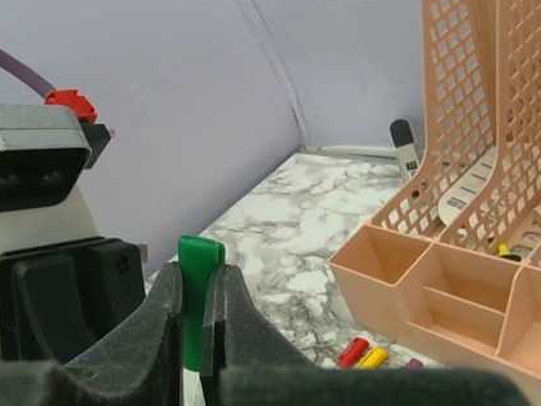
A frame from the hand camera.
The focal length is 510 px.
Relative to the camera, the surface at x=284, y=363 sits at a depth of 3 in.
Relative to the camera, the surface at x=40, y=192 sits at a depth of 8 in.
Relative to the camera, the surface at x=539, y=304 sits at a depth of 17 in.
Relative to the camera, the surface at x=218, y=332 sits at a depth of 4 in.
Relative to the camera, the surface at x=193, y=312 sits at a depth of 5 in.
